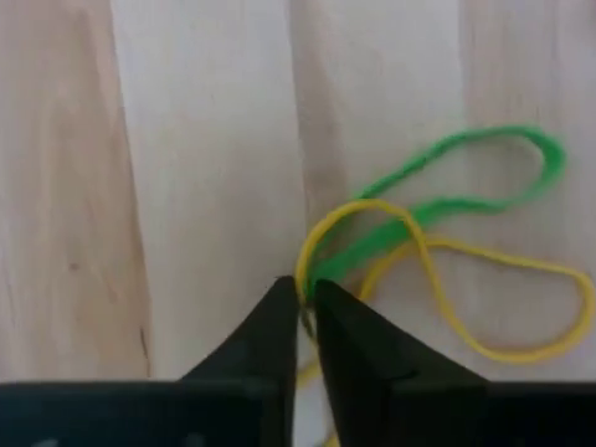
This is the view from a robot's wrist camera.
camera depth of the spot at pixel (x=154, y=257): 4 in
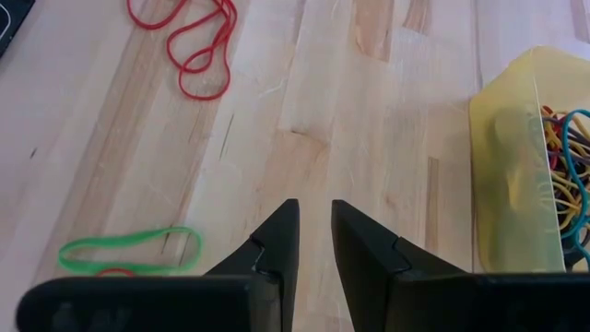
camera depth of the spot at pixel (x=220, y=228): 8 in
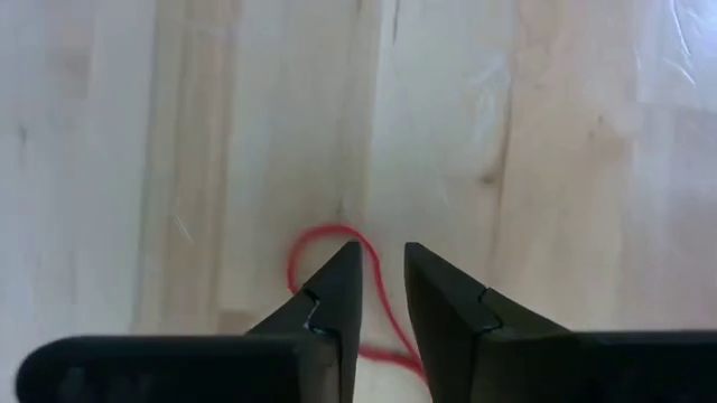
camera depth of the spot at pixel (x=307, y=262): 5 in
